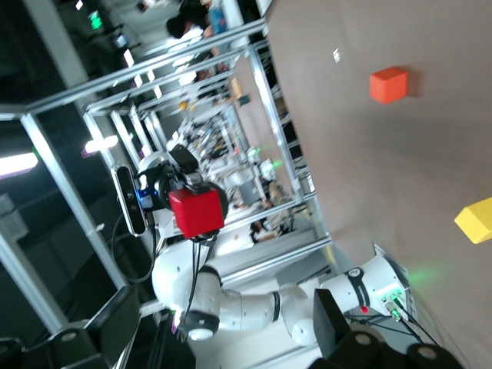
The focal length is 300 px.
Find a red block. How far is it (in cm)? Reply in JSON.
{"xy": [388, 84], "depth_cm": 57.4}
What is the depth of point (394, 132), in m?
0.69
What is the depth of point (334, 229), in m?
1.56
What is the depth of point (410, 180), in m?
0.70
